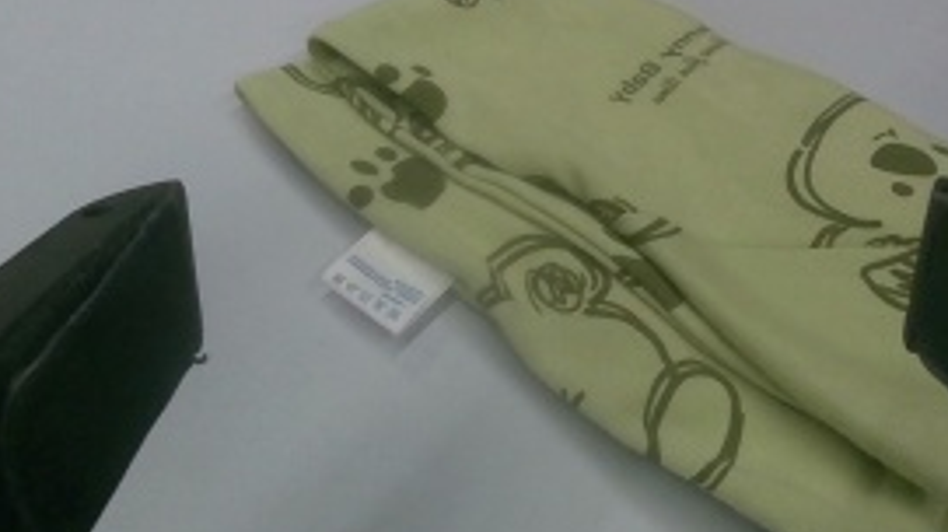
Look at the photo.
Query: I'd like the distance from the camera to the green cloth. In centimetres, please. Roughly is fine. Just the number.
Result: 20
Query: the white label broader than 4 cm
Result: Nope.
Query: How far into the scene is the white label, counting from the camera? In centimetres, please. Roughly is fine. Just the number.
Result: 19
